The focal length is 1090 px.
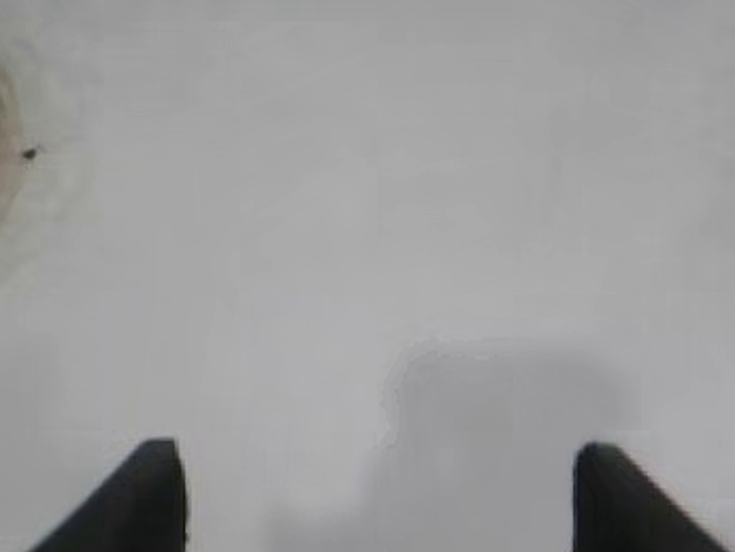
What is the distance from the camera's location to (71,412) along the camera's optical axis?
0.42m

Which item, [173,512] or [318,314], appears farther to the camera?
[318,314]

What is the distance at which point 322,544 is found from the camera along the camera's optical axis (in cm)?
40.5

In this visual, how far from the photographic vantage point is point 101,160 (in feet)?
1.43

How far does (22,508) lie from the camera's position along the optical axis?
0.42 m

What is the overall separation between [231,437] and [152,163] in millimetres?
113

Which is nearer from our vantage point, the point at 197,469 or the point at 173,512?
the point at 173,512

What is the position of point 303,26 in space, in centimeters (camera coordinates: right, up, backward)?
(-2.5, 10.0, -43.3)

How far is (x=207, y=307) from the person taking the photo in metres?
0.42

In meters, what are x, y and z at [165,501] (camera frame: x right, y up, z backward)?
(-0.020, -0.022, -0.109)

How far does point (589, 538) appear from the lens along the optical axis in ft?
0.37

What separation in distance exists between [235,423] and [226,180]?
0.09 m

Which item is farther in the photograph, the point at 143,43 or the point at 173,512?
the point at 143,43

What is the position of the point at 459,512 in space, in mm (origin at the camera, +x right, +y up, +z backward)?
(33, -86, -401)

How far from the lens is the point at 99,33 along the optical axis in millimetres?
442

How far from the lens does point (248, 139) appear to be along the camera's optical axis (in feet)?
1.41

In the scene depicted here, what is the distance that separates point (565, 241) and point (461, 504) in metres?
0.10

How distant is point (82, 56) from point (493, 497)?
237 mm

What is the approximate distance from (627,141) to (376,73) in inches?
3.98

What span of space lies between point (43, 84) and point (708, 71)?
26.3cm

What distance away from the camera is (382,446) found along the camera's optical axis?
408 mm
